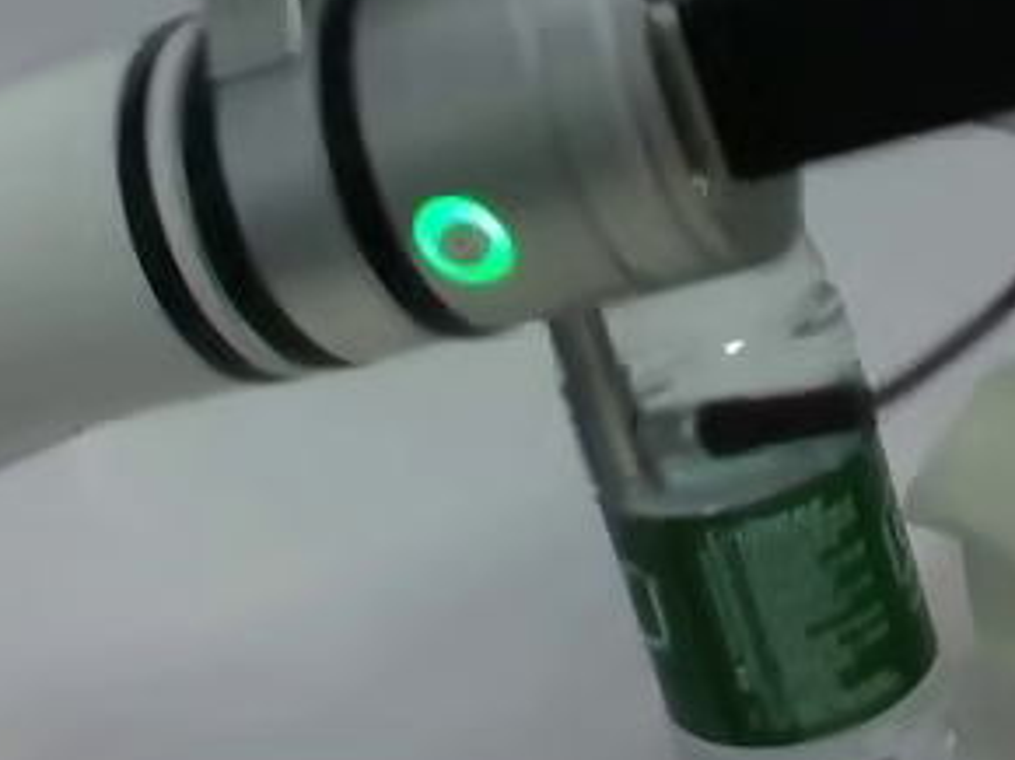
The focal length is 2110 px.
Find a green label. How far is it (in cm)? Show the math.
Pixel: (782, 607)
Endpoints: (650, 645), (916, 568)
Span in pixels = sqrt((916 - 650)^2 + (645 - 568)^2) = 277 px
Physical span: about 5.6 cm
Distance from the camera = focal length * physical span / span in pixels = 2110 * 5.6 / 277 = 42.7 cm
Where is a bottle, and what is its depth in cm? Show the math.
Pixel: (757, 537)
Endpoints: (632, 605), (905, 528)
Span in pixels = sqrt((905 - 632)^2 + (605 - 528)^2) = 284 px
Physical span: about 5.7 cm
Distance from the camera = focal length * physical span / span in pixels = 2110 * 5.7 / 284 = 42.3 cm
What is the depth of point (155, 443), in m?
0.79
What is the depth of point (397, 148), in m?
0.32
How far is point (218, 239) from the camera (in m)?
0.33
